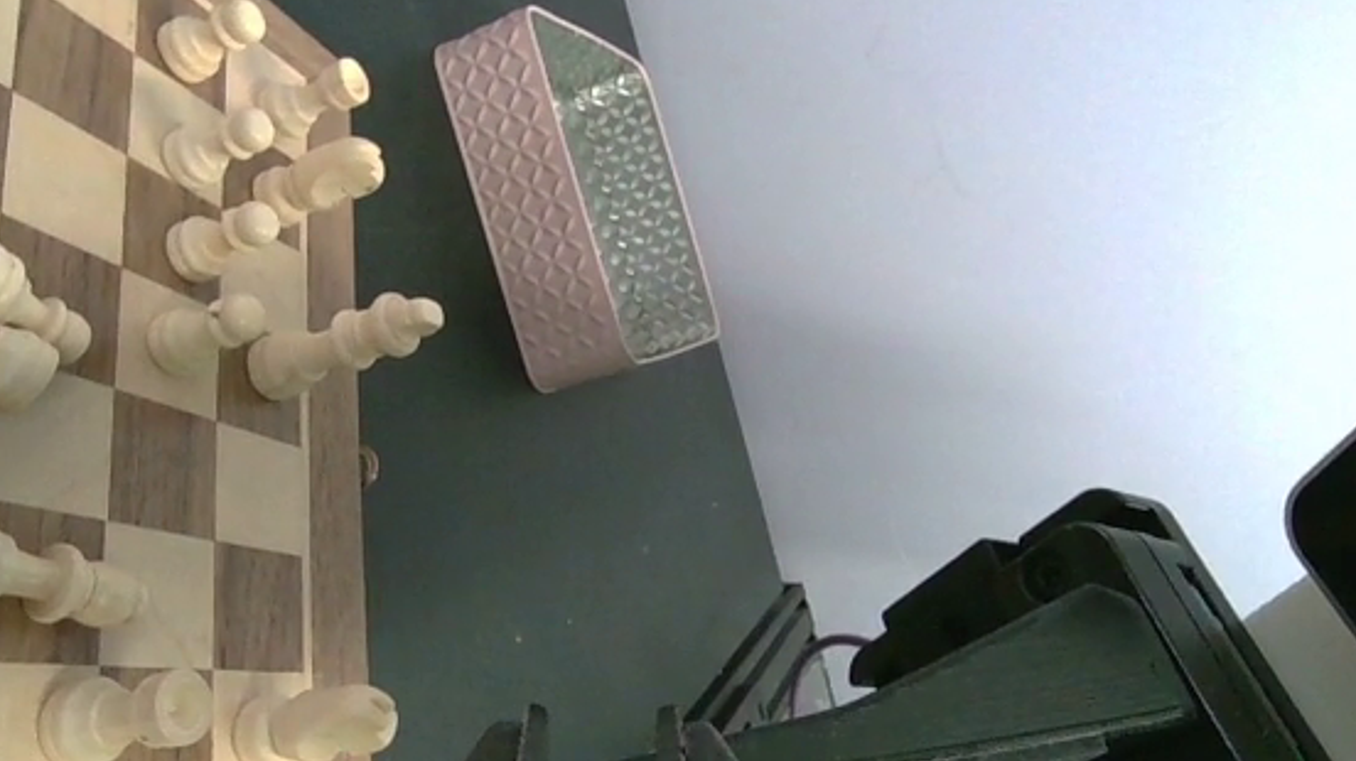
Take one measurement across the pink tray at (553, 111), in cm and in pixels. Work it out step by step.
Real span ≈ 16.5 cm
Opposite edges: (523, 8), (630, 366)
Span in the image = √((630 - 523)² + (366 - 8)²) = 374 px
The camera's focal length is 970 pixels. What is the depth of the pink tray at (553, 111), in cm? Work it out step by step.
Depth = focal length · real span / span in the image = 970 · 16.5 / 374 = 42.8 cm
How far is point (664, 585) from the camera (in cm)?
54.8
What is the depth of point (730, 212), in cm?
79.8
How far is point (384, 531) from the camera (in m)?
0.331
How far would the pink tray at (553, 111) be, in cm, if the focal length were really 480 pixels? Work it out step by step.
Depth = focal length · real span / span in the image = 480 · 16.5 / 374 = 21.2 cm
